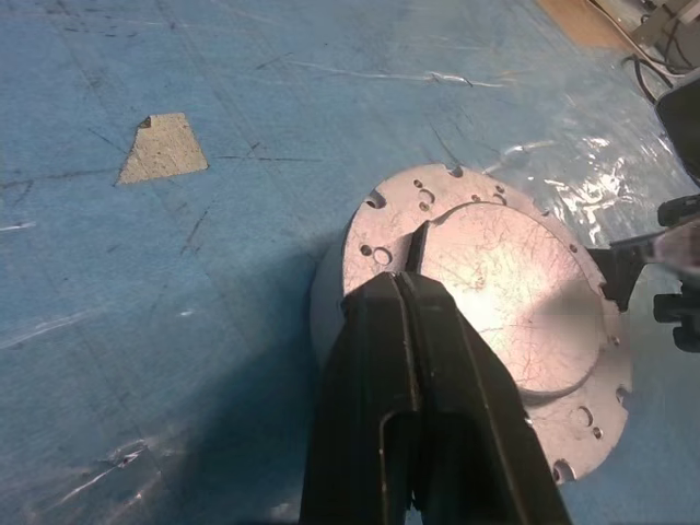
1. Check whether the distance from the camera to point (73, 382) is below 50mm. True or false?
false
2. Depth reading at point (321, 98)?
194mm
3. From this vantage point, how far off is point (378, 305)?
80mm
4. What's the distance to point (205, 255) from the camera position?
125mm
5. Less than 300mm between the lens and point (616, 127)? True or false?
false
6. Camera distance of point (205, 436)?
101mm
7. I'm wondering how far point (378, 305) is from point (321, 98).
142mm
